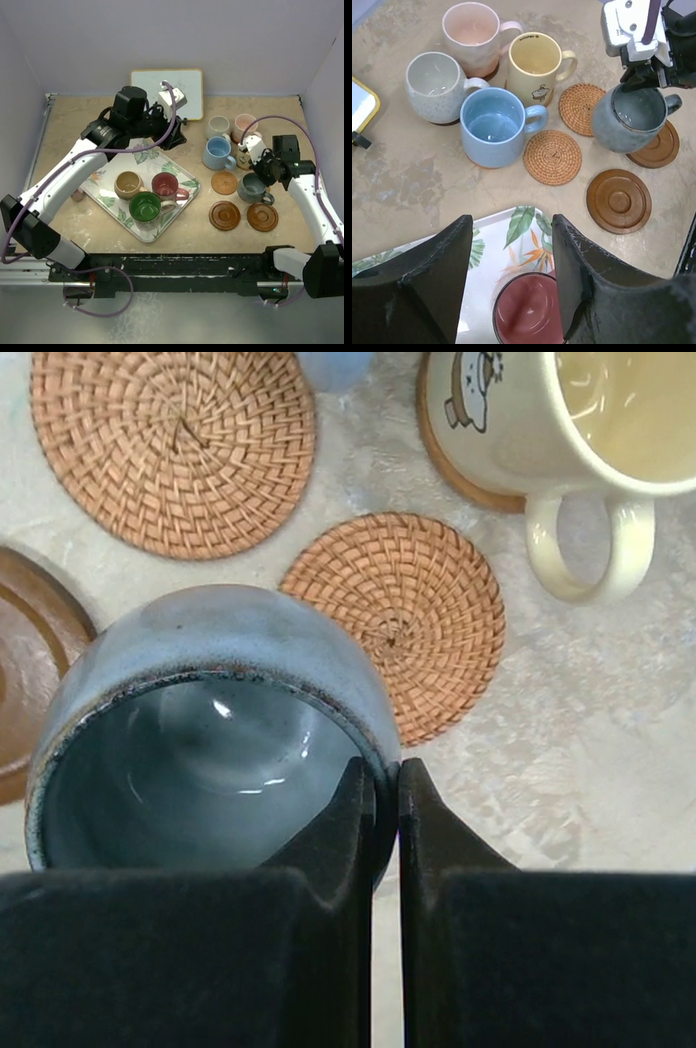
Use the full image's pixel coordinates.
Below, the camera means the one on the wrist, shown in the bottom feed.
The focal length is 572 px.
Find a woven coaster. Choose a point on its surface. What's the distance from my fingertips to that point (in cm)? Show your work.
Where the fingertips would meet: at (388, 767), depth ~ 15.0 cm
Woven coaster: at (404, 620), depth ~ 25.5 cm
Ahead = object depth - fingertip depth = 25.5 - 15.0 = 10.5 cm
Right of the fingertips ~ 0.7 cm
Down from the fingertips ~ -5.4 cm
Total distance = sqrt(ahead**2 + right**2 + down**2) = sqrt(10.5**2 + 0.7**2 + (-5.4)**2) = 11.8 cm
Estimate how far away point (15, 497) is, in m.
0.207
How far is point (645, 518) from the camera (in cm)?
17.1
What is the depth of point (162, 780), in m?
0.177
